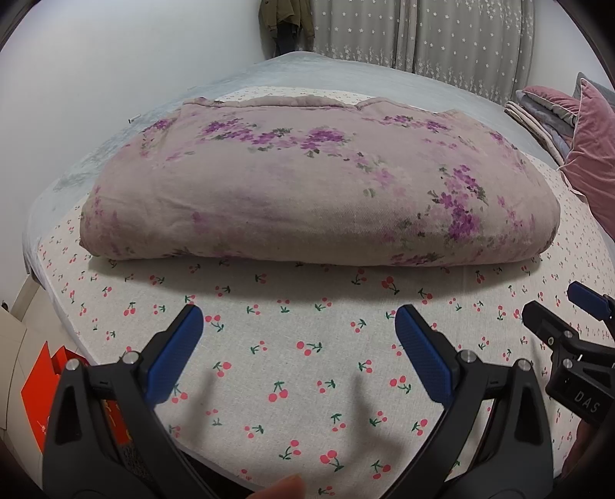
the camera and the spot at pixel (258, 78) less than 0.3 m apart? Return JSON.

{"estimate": false}

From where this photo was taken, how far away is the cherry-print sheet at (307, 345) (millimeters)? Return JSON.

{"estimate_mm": 163}

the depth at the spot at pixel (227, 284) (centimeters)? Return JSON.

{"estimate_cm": 20}

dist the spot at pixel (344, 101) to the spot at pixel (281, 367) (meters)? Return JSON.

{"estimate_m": 0.51}

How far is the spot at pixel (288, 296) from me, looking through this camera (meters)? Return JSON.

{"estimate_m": 0.19}

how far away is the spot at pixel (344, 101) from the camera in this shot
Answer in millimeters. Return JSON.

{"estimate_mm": 448}

